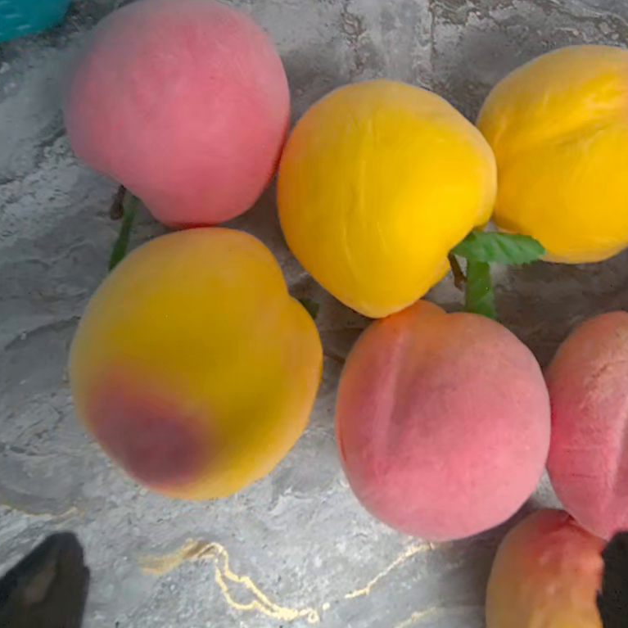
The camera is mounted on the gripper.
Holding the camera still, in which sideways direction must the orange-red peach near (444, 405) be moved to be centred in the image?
Left

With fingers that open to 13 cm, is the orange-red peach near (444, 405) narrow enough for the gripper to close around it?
Yes

